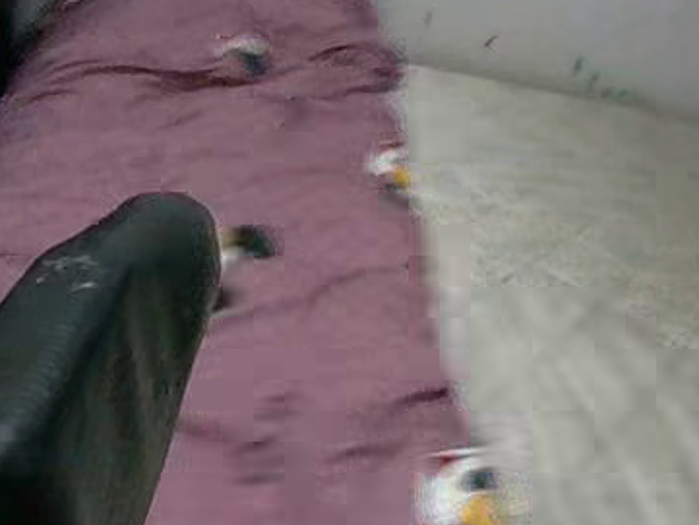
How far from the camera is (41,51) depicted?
1001mm

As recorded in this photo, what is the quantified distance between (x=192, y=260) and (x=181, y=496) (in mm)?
467

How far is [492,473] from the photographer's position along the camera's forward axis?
0.62 meters

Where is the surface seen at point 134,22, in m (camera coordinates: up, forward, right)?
(0.313, 1.027, -0.279)

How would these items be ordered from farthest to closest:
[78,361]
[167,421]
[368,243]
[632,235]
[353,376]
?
[632,235], [368,243], [353,376], [167,421], [78,361]

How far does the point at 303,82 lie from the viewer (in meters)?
1.05

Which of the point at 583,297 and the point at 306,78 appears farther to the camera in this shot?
the point at 306,78

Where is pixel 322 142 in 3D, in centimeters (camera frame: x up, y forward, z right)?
(14.6, 95.5, -3.2)

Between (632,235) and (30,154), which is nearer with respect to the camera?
(30,154)

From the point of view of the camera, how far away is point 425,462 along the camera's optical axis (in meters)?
0.59

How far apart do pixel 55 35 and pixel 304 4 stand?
1.166 feet

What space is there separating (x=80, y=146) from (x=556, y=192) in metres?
0.60

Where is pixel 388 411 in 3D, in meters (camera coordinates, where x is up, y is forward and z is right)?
(-0.113, 0.616, 0.031)

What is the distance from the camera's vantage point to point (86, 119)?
2.886 feet

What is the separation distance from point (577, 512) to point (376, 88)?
2.282ft

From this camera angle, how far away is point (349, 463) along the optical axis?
1.865 feet

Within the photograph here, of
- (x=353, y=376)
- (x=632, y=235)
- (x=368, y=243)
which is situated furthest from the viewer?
(x=632, y=235)

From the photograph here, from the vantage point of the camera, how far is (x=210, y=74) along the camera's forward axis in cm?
99.6

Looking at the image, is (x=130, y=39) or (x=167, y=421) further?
(x=130, y=39)

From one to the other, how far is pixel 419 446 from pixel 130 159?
441 mm

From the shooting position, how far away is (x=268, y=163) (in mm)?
889

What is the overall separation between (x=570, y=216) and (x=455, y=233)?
0.625 ft

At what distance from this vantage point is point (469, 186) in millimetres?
1003
